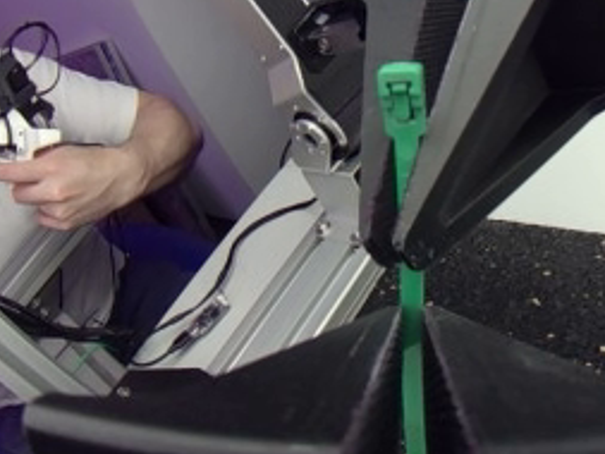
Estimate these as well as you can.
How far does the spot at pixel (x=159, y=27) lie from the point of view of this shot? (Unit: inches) 50.0 inches
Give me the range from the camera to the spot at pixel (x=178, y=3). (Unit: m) 1.275 metres
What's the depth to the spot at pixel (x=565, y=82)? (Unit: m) 0.130 metres
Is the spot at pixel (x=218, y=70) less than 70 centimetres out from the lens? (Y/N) N
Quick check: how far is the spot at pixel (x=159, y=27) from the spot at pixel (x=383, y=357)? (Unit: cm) 135.4 centimetres
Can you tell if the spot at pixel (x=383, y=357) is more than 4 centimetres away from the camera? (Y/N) Y
